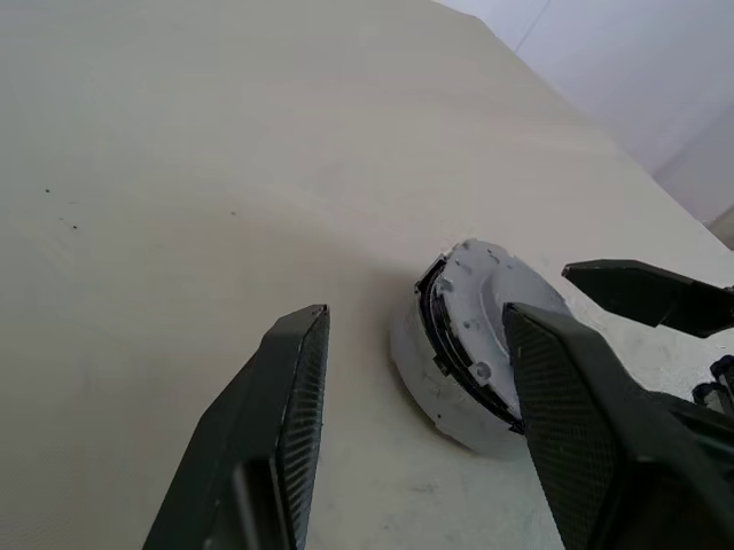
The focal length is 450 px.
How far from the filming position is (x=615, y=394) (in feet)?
0.211

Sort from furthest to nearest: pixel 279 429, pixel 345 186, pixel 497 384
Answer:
pixel 345 186 > pixel 497 384 > pixel 279 429

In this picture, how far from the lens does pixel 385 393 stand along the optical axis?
0.174 m

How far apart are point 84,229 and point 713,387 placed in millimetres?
273

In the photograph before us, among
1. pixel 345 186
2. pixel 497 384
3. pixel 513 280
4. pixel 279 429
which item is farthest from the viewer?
pixel 345 186

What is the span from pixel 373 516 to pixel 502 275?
110 mm

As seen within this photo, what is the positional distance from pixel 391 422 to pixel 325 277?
0.069 metres

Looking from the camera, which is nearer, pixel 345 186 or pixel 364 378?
pixel 364 378

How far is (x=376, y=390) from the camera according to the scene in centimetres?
17.3

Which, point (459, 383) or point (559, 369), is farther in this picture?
point (459, 383)

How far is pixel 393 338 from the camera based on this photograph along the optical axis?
189 mm

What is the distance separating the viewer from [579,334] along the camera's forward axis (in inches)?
3.08

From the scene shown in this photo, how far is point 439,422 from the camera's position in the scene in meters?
0.173

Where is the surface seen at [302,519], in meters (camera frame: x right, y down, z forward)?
(-0.010, 0.039, 0.070)

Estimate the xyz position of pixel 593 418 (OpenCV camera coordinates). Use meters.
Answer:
(0.032, 0.021, 0.064)

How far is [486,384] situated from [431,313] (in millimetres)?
33

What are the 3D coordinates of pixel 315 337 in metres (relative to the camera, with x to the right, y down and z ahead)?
(-0.010, 0.012, 0.087)

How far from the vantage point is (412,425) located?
6.71 inches

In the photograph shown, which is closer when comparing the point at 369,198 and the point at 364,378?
the point at 364,378

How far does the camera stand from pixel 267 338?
0.261 ft

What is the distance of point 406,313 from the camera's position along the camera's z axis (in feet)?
0.618

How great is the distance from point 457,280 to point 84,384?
129 mm

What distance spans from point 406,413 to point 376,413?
0.014 m
